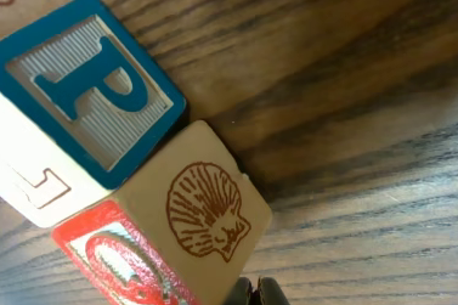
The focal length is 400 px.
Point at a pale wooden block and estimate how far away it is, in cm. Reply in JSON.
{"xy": [159, 244], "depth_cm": 7.4}
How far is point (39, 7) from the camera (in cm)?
7.2
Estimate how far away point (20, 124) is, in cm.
6.5
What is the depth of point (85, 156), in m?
0.068
